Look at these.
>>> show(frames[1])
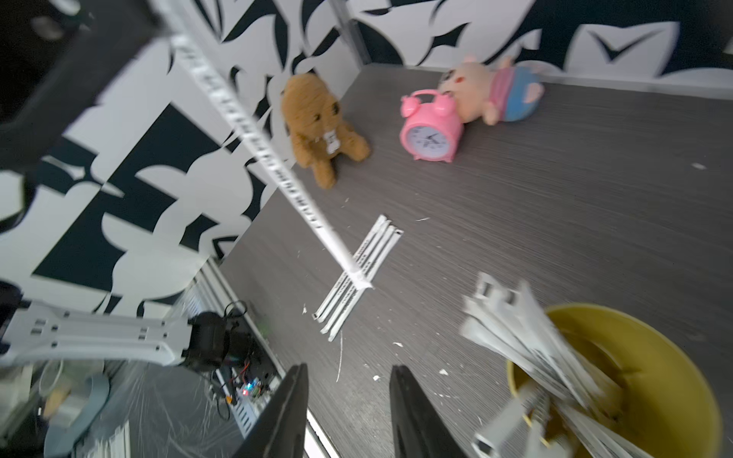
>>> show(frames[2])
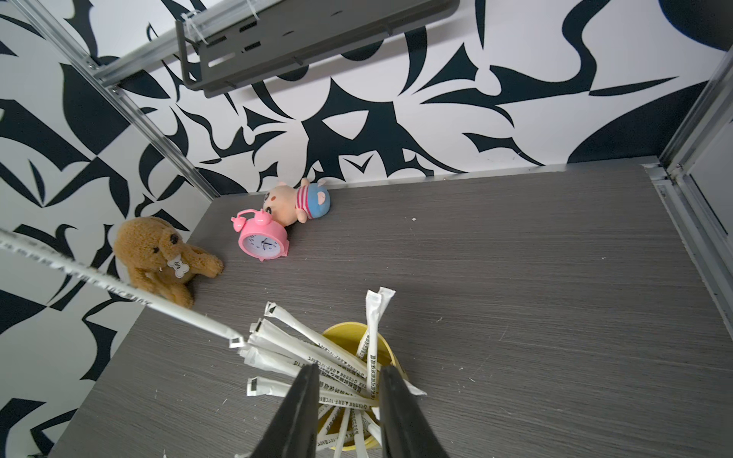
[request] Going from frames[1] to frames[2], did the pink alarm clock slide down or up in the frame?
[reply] Down.
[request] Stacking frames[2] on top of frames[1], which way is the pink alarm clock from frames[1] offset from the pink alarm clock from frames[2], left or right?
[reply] Right.
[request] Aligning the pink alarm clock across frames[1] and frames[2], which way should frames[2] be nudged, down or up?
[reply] Up.
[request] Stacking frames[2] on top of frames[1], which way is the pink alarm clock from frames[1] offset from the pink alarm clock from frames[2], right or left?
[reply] Right.
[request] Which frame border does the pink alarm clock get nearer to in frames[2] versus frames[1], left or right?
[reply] Left.
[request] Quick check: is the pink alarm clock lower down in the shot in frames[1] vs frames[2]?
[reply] No.
